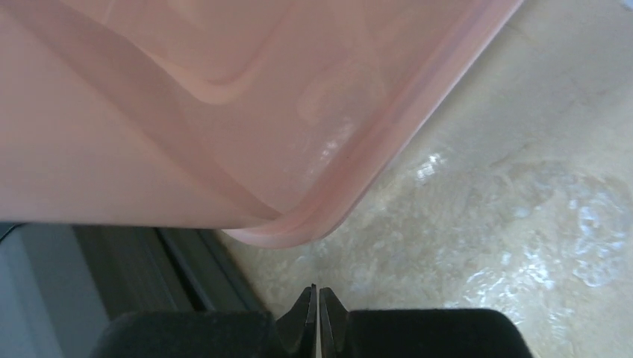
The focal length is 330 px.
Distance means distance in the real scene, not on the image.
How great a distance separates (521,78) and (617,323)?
0.446 ft

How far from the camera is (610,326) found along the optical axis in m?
0.17

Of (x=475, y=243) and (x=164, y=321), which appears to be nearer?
(x=164, y=321)

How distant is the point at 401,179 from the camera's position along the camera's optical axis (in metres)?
0.19

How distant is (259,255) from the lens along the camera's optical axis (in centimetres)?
20.4

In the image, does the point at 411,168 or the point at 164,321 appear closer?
the point at 164,321

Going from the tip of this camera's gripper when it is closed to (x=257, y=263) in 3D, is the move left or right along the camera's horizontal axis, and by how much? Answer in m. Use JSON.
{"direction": "left", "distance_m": 0.038}

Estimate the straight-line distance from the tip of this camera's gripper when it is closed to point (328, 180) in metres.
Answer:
0.06

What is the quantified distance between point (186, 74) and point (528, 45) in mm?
199

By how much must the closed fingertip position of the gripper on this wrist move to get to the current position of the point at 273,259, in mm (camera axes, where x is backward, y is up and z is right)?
(-57, -12, -28)

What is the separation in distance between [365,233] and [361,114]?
0.07 meters

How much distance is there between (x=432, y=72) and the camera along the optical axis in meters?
0.18

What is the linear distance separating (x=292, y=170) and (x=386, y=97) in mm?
70

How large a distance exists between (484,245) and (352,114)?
0.340 feet

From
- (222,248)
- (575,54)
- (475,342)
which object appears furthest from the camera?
(222,248)

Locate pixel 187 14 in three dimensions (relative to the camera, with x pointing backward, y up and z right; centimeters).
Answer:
(-20.4, 10.7, -8.6)

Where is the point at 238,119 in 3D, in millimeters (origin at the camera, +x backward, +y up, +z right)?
(-203, 40, -52)

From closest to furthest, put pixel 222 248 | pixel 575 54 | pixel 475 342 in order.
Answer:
pixel 475 342 → pixel 575 54 → pixel 222 248

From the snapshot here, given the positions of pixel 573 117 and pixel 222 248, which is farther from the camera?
pixel 222 248

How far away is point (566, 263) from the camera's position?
16.9 cm

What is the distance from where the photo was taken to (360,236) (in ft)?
0.63

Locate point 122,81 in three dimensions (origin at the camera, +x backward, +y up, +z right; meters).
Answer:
(-0.188, 0.060, -0.117)

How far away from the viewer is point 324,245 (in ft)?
0.65

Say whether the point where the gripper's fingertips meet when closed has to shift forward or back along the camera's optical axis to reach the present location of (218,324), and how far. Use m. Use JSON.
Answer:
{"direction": "back", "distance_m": 0.114}

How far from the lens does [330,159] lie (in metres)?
0.19

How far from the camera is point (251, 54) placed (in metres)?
0.20

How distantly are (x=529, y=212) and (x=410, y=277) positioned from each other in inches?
2.88
